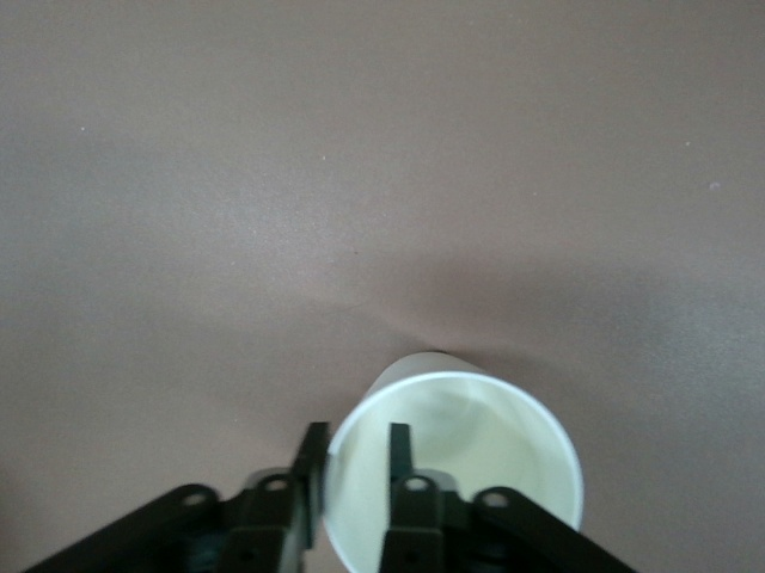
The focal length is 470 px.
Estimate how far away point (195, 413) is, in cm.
23.3
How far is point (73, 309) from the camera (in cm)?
23.5
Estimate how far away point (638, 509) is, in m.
0.217
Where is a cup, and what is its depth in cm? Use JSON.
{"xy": [479, 430], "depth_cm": 20.2}
